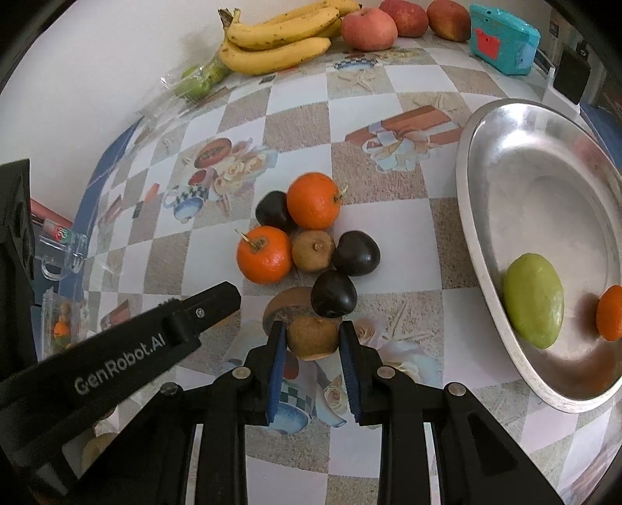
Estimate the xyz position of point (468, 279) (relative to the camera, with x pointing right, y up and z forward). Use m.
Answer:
(0.095, -0.007, 0.120)

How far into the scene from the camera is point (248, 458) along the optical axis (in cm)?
12.9

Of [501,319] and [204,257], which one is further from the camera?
[204,257]

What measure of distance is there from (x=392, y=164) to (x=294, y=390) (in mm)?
167

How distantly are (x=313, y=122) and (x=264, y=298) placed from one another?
6.20 inches

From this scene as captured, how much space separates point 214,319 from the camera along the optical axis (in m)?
0.113

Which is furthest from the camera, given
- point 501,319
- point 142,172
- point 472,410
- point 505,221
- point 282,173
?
point 142,172

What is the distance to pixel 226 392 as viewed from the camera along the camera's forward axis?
6.6 cm

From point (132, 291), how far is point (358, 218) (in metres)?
0.244

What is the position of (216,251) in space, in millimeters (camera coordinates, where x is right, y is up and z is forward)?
(-76, 12, 182)

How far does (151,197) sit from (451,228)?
1.050ft

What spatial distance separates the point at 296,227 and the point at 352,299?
6.4 centimetres

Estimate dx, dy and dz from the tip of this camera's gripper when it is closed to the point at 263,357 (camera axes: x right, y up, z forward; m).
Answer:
(-0.019, 0.001, -0.040)

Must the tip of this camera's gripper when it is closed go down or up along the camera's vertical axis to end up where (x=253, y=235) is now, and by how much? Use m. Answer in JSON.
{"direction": "up", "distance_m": 0.055}

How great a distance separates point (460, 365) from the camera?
109 mm

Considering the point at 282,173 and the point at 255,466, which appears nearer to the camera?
the point at 255,466

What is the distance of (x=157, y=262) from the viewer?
206 mm

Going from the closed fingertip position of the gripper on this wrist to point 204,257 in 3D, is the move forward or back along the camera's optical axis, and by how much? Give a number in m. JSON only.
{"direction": "forward", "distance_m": 0.056}

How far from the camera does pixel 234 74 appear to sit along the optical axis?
0.282 meters

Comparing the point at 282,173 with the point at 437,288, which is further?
the point at 282,173

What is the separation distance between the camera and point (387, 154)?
15.7 cm

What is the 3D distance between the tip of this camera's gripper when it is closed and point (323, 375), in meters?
0.029

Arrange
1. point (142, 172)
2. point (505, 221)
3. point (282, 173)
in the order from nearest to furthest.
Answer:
point (505, 221) < point (282, 173) < point (142, 172)

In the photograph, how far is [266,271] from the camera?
13.6cm

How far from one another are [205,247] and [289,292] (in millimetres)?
89

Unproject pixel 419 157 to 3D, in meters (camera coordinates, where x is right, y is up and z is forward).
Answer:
(0.080, 0.080, 0.148)

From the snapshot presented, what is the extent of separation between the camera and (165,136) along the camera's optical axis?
0.912 feet
